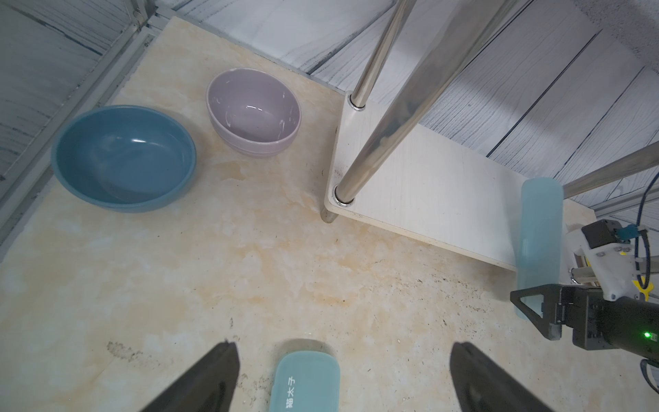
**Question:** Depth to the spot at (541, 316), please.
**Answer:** 29.8 cm

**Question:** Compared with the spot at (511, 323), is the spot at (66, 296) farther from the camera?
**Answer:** No

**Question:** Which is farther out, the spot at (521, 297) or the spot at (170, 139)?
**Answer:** The spot at (521, 297)

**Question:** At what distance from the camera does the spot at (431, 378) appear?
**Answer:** 31.8 cm

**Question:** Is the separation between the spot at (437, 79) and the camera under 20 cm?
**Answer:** Yes

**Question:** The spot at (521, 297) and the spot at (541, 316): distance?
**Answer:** 3.3 cm

